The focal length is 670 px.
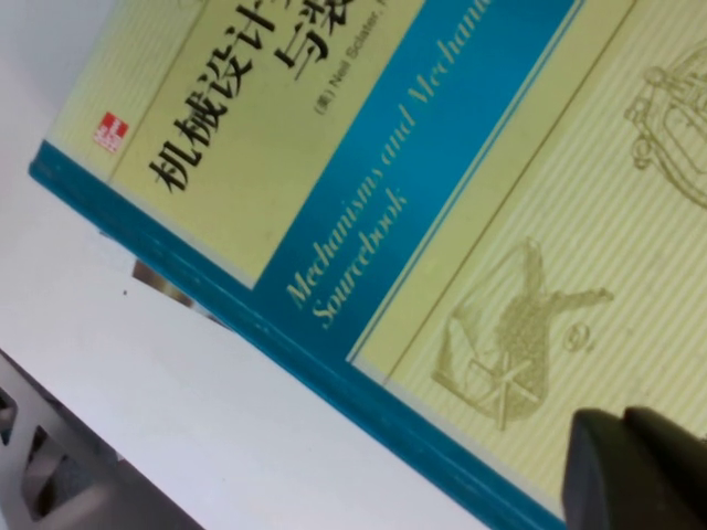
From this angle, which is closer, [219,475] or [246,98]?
[246,98]

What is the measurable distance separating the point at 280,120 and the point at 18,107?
0.26 meters

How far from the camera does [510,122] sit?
0.696ft

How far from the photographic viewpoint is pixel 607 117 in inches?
7.98

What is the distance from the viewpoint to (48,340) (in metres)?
0.41

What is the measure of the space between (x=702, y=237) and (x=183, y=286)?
0.17m

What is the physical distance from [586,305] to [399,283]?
5.8 cm

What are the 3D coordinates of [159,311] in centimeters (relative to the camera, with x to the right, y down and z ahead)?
(-10.7, 1.8, 37.5)

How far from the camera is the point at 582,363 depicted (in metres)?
0.20

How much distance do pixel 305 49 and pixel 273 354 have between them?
110 millimetres

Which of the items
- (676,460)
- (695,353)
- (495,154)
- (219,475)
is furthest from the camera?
(219,475)

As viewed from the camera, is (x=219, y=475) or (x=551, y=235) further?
(x=219, y=475)

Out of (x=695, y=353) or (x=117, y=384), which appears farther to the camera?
(x=117, y=384)

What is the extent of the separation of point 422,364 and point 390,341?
13mm

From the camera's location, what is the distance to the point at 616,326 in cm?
19.8

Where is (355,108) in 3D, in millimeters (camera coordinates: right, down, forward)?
(1, -59, 231)

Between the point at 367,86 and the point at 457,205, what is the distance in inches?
2.09

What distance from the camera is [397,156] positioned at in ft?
0.74

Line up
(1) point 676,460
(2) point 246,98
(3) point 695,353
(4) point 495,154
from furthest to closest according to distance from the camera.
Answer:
(2) point 246,98 → (4) point 495,154 → (3) point 695,353 → (1) point 676,460

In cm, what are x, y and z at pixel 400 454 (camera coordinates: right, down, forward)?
(1.6, 5.7, 22.0)

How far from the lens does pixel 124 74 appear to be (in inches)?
10.55

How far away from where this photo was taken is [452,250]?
21.6 centimetres

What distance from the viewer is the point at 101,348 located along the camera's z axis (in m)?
0.39
